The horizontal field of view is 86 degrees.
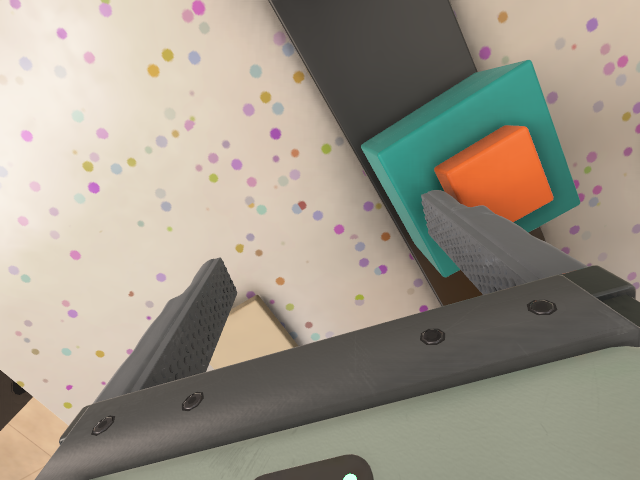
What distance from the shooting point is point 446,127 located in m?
0.182

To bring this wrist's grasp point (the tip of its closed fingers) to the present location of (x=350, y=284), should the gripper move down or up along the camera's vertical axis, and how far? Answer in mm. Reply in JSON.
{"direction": "down", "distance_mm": 36}

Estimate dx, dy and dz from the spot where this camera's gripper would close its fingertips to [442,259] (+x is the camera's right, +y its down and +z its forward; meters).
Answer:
(0.072, 0.009, 0.023)

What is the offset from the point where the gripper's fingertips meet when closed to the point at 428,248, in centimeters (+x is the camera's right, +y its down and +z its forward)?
(6.3, 0.2, 2.1)

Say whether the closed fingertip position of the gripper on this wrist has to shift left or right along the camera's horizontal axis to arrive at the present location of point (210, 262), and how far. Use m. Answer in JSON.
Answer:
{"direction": "left", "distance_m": 0.061}

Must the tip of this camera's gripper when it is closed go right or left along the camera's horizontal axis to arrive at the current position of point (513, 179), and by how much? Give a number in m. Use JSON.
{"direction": "right", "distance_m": 0.096}

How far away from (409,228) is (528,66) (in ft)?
0.368

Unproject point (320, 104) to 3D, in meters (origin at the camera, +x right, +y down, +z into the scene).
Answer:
(0.000, -0.100, 0.252)

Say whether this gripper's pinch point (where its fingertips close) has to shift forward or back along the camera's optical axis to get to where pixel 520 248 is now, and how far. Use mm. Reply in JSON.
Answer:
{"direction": "back", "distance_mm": 84}

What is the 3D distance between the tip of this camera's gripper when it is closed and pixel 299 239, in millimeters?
104

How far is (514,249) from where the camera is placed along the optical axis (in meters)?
0.102

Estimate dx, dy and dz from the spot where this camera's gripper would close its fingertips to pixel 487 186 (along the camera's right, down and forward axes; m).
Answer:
(0.083, -0.031, -0.011)

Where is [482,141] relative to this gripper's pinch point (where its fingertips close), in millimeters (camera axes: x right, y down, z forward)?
(83, -55, -5)

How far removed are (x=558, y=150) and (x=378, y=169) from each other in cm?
9.9

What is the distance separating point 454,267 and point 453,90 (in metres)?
0.112

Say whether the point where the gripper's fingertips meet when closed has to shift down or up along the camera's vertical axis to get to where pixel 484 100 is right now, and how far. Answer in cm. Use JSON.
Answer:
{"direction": "up", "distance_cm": 7.6}

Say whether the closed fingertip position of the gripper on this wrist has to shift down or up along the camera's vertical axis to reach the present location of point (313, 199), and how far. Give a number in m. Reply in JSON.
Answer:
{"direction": "up", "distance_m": 0.036}

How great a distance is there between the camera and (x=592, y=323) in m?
0.057

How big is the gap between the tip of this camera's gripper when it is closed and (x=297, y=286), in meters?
0.125

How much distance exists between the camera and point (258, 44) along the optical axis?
0.778 feet
